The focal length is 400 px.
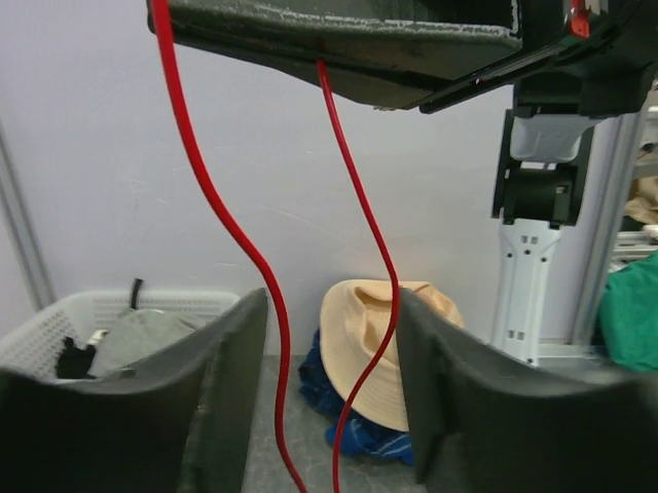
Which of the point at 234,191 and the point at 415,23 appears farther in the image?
the point at 234,191

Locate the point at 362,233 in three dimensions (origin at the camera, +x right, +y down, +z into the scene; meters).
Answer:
(0.048, -0.025, 0.705)

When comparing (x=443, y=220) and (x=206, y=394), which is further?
(x=443, y=220)

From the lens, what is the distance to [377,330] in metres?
0.587

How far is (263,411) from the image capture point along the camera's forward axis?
619 millimetres

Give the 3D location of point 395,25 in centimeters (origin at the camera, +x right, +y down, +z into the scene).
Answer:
(1.3, -4.9, 8.9)

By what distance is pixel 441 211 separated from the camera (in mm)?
679

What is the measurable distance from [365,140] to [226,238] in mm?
300

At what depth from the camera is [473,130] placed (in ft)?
2.066

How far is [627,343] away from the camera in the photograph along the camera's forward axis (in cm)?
68.3

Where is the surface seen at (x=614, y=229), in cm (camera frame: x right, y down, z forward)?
(45.9, -3.0, 65.4)

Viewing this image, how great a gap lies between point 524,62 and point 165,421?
117 mm

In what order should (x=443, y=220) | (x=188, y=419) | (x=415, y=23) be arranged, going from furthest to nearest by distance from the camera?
(x=443, y=220) > (x=415, y=23) > (x=188, y=419)

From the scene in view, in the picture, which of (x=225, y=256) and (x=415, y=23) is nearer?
(x=415, y=23)

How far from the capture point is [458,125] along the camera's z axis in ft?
2.060

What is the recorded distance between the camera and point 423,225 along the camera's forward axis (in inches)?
27.17

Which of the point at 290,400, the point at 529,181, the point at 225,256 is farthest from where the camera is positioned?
the point at 225,256

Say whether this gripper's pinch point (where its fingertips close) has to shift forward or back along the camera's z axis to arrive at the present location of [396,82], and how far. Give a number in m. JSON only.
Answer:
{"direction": "back", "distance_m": 0.037}

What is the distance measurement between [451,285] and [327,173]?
29.9cm

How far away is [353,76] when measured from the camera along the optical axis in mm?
106

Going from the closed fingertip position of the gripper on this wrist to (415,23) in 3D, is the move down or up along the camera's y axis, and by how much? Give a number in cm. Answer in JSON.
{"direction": "up", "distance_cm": 7.0}

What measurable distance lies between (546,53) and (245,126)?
1.971ft

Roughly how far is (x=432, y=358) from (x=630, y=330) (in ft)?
2.569

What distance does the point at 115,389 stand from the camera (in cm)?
6.0

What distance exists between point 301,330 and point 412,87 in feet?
2.307

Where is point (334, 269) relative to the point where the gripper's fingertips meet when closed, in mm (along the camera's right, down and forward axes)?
(1, 21, 583)

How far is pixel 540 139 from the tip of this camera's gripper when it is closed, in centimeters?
29.6
